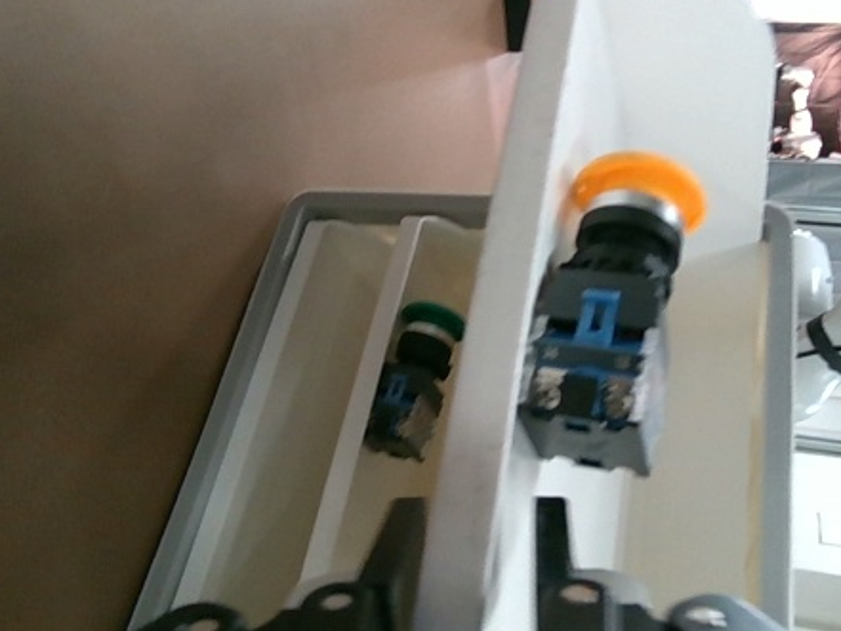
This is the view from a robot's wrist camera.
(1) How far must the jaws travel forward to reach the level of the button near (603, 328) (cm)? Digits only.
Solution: 1.2
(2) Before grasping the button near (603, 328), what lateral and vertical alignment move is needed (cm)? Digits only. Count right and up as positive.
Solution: [+2.8, +4.6]
